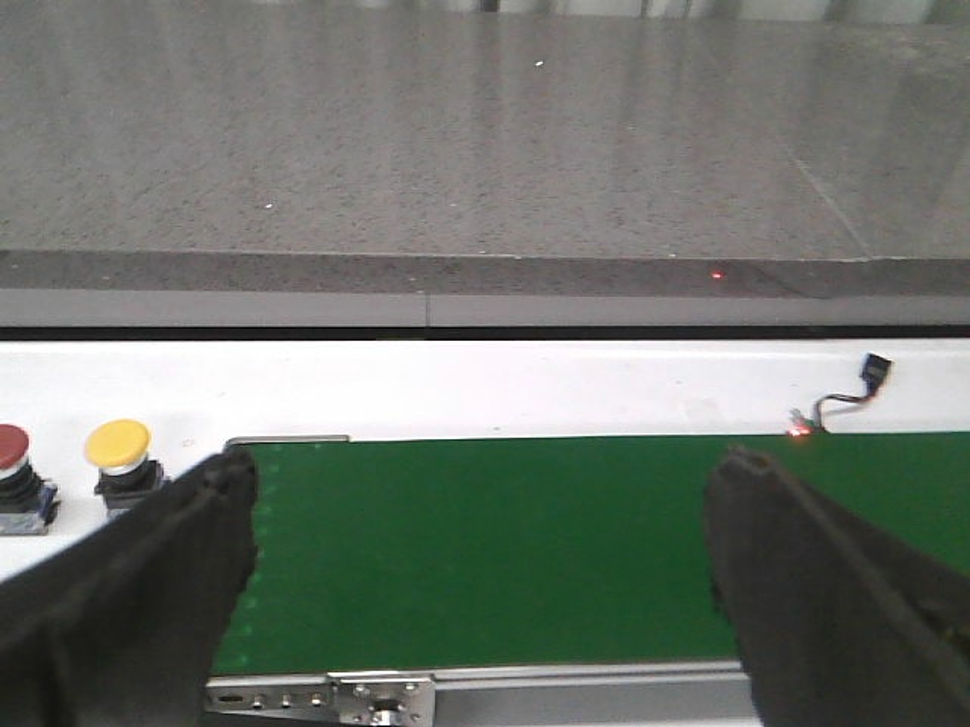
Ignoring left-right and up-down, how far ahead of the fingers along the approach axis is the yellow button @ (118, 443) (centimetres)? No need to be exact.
32 cm ahead.
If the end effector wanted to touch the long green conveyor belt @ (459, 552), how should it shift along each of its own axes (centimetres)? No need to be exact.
Move the gripper 1 cm to the left, 20 cm down and 26 cm forward.
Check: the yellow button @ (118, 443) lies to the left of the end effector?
yes
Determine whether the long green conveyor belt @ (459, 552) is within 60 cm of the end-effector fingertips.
yes
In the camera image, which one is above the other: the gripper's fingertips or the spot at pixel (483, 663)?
In the camera image, the gripper's fingertips are above the spot at pixel (483, 663).
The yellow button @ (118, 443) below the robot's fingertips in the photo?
No.
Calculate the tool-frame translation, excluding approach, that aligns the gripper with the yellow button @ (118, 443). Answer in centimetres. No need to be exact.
The alignment correction needed for the yellow button @ (118, 443) in the gripper's frame is 22 cm to the left and 16 cm down.
